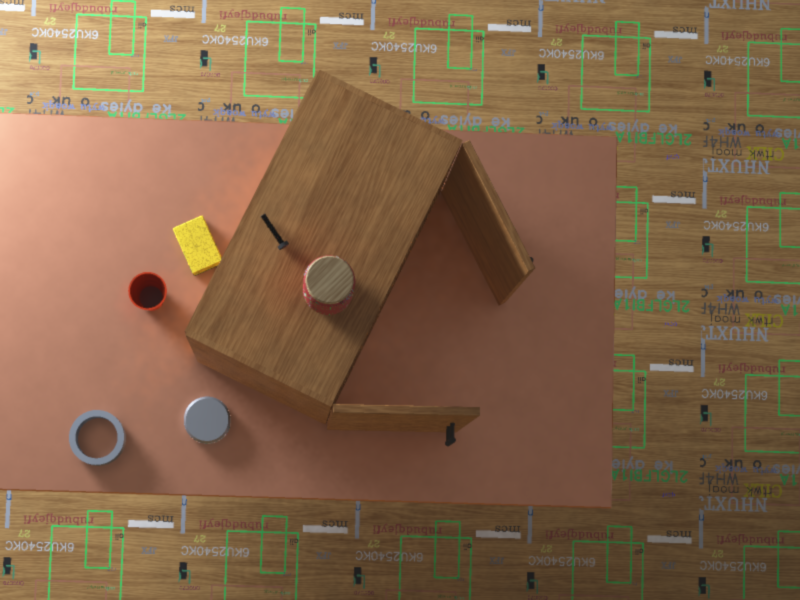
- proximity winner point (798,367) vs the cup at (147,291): the cup at (147,291)
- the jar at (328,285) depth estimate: 3.25 m
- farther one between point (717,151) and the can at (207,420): point (717,151)
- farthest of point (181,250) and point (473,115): point (473,115)
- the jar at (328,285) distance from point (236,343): 0.22 m
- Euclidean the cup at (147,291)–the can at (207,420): 0.27 m
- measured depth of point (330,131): 3.42 m
